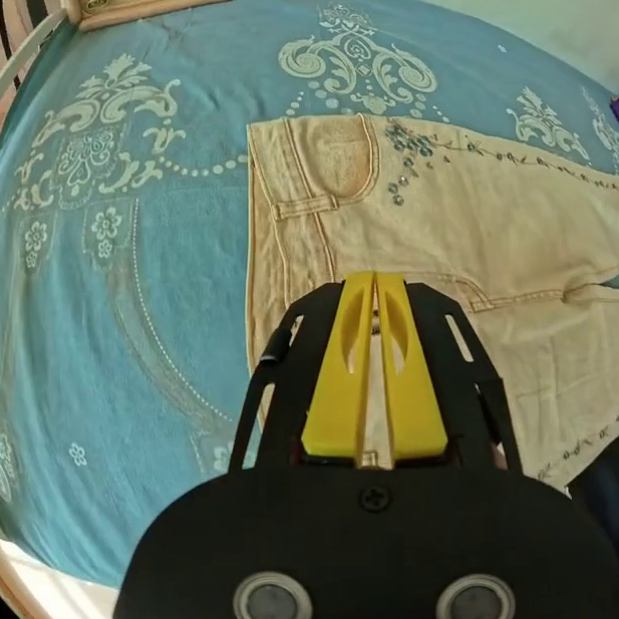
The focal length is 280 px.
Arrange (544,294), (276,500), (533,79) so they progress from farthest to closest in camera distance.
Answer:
(533,79) > (544,294) > (276,500)

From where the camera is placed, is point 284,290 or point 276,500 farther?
point 284,290

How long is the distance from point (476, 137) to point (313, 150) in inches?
11.05

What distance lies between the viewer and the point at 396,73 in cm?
38.0

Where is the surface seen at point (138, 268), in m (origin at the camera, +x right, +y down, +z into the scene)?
(-0.207, -0.044, 0.310)

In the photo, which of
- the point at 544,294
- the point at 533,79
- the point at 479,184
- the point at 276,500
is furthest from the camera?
the point at 533,79

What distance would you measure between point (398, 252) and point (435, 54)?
49.8 centimetres

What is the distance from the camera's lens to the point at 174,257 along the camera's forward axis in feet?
1.032

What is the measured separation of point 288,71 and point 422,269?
1.281ft

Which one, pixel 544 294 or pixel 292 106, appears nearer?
pixel 544 294

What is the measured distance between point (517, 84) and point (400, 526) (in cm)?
84.1

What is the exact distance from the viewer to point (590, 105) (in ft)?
1.503

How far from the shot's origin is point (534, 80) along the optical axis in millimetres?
427

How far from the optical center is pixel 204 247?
31.9 centimetres

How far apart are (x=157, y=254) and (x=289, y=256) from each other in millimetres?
162

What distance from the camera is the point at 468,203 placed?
339 millimetres

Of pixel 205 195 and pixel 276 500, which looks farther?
pixel 205 195

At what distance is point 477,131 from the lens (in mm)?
376

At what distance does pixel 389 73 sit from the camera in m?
0.379

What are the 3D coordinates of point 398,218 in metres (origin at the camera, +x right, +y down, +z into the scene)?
(0.109, -0.114, 0.326)

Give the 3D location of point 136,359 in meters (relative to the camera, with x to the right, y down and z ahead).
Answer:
(-0.199, 0.059, 0.294)

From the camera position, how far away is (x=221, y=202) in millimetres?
327

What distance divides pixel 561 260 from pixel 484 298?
0.659ft
